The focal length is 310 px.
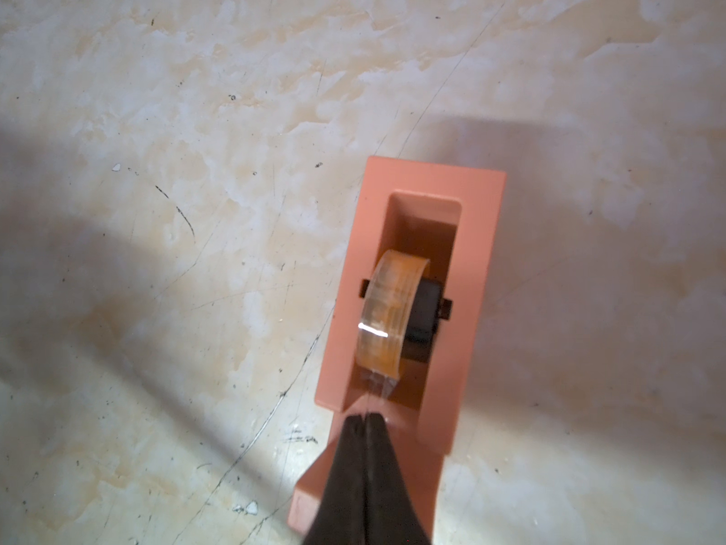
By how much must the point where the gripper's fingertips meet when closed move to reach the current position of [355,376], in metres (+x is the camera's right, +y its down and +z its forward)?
(-0.003, -0.017, 0.005)

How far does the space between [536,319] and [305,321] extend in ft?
0.368

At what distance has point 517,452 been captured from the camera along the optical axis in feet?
0.436

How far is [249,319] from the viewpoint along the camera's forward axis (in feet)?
0.572

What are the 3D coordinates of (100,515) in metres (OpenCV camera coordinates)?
(-0.162, 0.139, 0.189)

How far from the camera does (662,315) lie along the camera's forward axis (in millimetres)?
124

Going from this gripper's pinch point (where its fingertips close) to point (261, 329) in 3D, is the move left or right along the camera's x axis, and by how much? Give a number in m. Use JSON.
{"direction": "left", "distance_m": 0.057}

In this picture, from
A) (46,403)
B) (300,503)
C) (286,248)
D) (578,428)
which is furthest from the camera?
(46,403)

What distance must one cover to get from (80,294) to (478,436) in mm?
268

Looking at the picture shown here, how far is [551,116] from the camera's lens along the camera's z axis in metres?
0.142

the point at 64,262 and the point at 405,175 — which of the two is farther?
the point at 64,262

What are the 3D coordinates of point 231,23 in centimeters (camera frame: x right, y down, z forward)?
(-8.9, -15.6, 20.2)

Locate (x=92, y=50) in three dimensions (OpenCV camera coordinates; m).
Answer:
(-0.215, -0.164, 0.238)

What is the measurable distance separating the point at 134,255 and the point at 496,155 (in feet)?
0.750

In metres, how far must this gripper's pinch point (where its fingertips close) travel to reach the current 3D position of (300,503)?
0.027

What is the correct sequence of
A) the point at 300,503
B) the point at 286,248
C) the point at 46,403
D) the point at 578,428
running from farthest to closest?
the point at 46,403 > the point at 286,248 > the point at 578,428 > the point at 300,503

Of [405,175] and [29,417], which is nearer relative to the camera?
[405,175]

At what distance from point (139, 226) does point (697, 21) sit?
31.4 centimetres

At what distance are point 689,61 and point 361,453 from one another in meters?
0.197

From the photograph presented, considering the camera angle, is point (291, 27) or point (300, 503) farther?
point (291, 27)

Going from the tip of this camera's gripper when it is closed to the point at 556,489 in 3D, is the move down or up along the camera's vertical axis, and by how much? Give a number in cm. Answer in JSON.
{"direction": "down", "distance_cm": 3.4}

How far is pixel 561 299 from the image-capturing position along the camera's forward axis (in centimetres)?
13.4

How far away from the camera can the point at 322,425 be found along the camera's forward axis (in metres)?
0.157

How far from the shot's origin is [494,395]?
0.137m

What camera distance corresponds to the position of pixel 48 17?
0.258 m

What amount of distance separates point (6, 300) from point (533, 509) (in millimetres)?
370

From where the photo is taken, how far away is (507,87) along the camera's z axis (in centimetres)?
14.9
